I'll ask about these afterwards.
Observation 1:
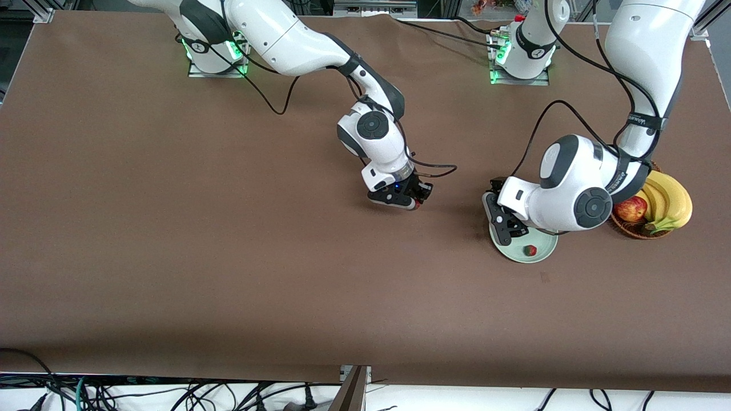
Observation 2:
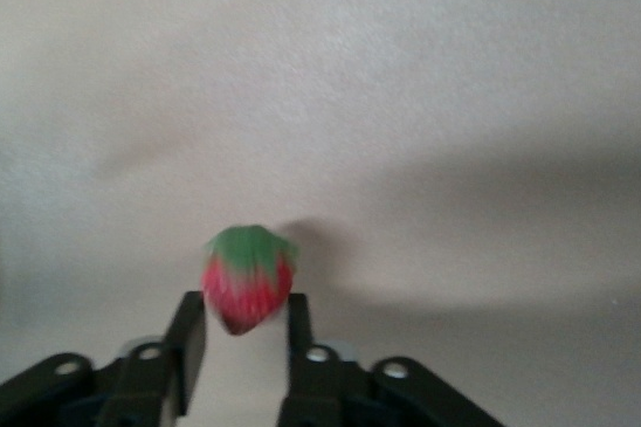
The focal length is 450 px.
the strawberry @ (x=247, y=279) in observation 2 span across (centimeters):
2.9
